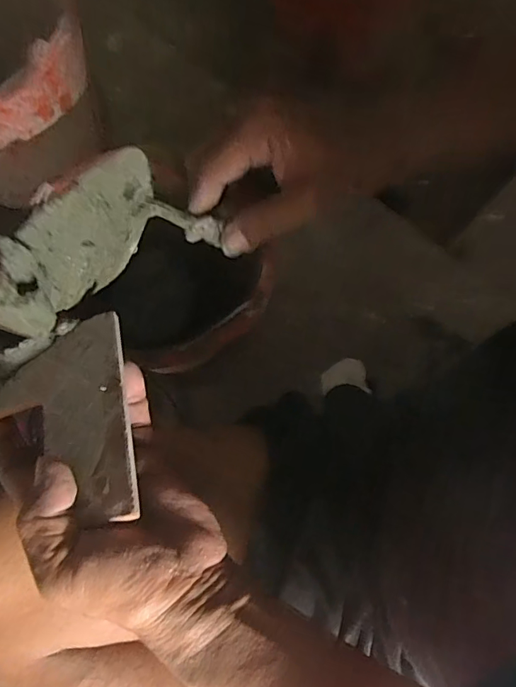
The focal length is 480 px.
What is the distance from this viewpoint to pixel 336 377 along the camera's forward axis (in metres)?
0.460

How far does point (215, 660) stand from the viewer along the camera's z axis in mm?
221

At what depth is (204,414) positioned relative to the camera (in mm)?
501

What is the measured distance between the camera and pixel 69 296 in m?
0.310

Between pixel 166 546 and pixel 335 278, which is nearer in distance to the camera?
pixel 166 546

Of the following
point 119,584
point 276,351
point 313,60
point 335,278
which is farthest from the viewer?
point 313,60

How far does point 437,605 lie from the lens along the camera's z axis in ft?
0.970

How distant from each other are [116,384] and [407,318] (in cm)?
44.7

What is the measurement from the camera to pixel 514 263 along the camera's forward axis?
0.668m

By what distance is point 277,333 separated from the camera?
1.904ft

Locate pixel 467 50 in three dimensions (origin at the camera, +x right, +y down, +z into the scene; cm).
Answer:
(30.1, -40.5, 76.7)

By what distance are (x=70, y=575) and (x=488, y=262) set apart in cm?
64.6

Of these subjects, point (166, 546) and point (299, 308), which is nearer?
point (166, 546)

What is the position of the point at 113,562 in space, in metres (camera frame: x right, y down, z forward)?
(-0.071, 0.111, 0.222)

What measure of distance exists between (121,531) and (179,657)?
0.071 m

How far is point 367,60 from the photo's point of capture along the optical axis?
79.9 cm

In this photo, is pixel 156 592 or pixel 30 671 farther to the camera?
pixel 30 671

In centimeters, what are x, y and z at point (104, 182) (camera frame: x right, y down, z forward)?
(-8.6, -8.5, 28.6)

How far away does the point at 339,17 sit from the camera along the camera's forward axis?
0.760 m

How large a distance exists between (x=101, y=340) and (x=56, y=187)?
0.278 meters

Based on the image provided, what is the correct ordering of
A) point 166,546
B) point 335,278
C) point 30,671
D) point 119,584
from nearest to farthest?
point 119,584 → point 166,546 → point 30,671 → point 335,278

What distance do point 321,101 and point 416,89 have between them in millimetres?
148

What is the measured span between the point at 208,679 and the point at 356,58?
84.1cm
